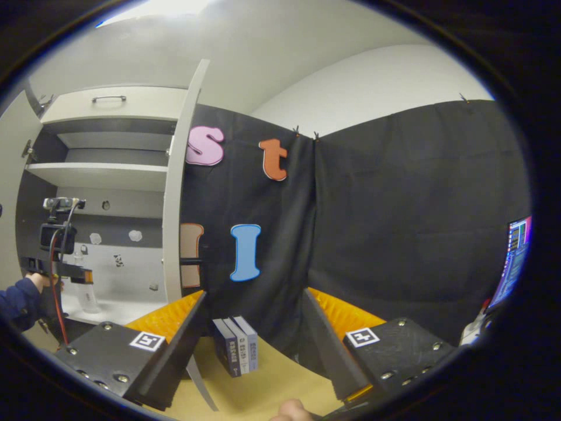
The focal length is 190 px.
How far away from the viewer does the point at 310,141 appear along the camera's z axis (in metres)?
1.063

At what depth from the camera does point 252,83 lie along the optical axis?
1.332 m

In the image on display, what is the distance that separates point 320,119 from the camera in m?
1.127

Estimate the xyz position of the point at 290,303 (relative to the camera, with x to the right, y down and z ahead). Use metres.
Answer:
(0.072, 0.578, 0.903)

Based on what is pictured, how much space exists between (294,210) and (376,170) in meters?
0.461

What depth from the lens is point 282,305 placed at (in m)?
0.878

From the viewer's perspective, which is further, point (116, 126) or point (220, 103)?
point (220, 103)

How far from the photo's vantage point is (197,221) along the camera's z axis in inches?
27.03

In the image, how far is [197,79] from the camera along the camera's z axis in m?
0.184

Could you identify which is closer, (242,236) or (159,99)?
(159,99)

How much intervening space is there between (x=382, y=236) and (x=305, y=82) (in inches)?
58.91

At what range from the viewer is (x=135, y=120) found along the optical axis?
0.323 m

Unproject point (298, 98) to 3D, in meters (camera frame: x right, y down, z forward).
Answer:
(0.198, -1.063, 1.289)

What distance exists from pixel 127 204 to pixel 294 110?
54.75 inches

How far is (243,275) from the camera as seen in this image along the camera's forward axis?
0.780 metres

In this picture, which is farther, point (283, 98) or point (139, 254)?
point (283, 98)

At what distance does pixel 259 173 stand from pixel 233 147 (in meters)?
0.194
